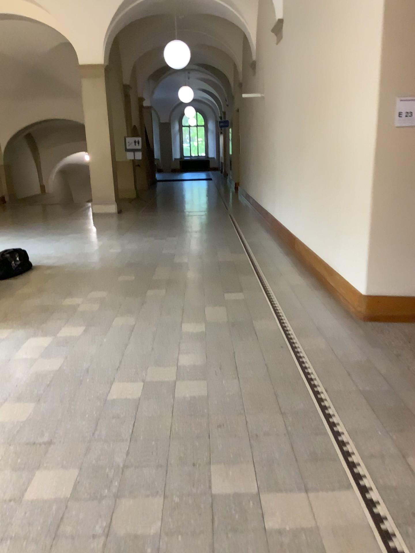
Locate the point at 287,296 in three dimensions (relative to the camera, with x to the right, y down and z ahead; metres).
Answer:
(0.79, 0.25, 4.46)

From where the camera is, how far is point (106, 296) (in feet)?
15.0

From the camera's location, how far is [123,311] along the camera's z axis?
13.6 feet

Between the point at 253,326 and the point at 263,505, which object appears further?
the point at 253,326

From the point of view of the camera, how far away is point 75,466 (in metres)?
2.12

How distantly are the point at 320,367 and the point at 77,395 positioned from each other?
1.55m

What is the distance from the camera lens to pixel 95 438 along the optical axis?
7.62 feet

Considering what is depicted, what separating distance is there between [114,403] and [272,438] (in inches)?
36.7

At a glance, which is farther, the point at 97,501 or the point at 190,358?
the point at 190,358

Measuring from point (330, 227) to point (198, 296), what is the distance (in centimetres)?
146

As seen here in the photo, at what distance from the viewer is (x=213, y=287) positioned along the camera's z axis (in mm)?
4750

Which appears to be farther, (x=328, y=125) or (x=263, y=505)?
(x=328, y=125)

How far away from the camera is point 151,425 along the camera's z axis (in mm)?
2430

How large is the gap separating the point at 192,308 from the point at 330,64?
259 centimetres

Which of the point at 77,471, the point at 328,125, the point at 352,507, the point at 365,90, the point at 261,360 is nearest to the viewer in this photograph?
the point at 352,507

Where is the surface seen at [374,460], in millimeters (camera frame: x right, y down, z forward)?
(771, 874, 2111)

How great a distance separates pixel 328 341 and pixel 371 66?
7.04 ft

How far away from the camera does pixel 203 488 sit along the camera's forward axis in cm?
196

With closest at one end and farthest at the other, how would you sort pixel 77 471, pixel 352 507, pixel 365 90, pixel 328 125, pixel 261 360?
pixel 352 507 → pixel 77 471 → pixel 261 360 → pixel 365 90 → pixel 328 125

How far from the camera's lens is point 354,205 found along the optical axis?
3943 mm

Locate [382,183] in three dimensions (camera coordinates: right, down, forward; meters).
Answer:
(1.35, -0.67, 3.53)

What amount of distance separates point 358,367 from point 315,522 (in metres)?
1.41

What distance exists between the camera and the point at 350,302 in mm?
4082
